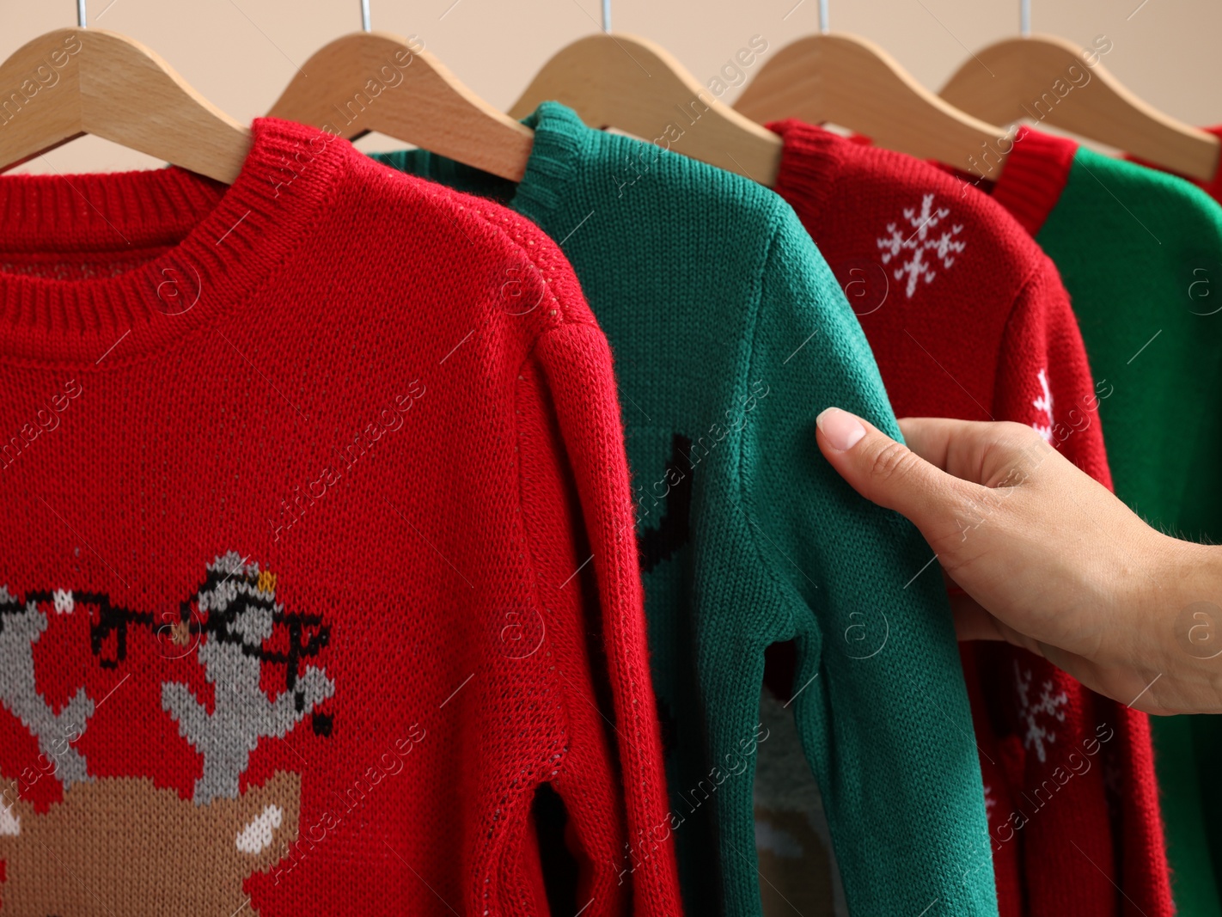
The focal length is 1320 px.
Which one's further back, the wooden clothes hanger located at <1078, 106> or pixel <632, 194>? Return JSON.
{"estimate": "wooden clothes hanger located at <1078, 106>"}
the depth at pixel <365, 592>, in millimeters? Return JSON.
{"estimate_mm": 526}
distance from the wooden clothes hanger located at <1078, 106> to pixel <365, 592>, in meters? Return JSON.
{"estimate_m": 0.468}
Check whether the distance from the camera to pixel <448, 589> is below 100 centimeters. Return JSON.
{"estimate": true}
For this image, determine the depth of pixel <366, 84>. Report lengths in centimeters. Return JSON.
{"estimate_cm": 58.1}
